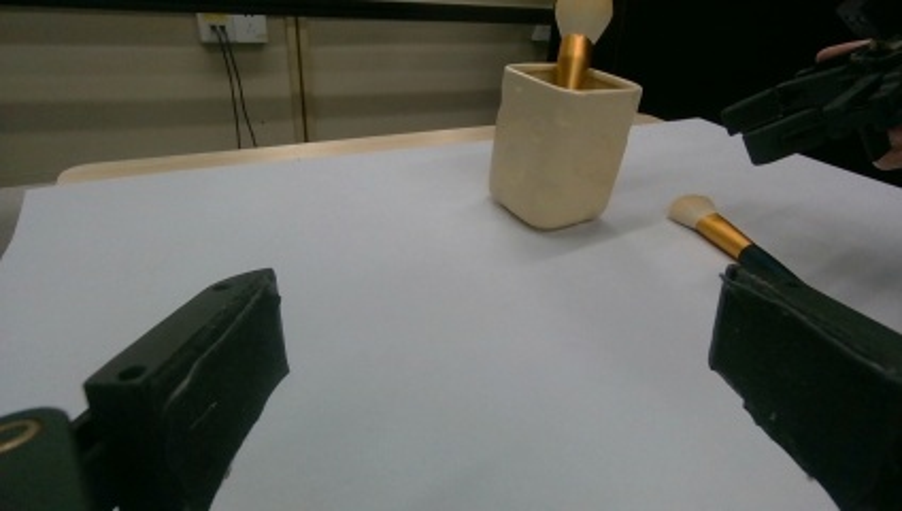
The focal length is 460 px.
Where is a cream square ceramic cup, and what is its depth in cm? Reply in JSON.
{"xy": [562, 128], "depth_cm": 31.0}
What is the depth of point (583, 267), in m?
0.326
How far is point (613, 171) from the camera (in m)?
0.353
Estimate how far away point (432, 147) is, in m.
0.489
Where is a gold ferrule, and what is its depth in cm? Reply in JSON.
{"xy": [717, 231], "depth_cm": 36.3}
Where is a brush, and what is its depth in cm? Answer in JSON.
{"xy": [694, 213], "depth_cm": 38.3}
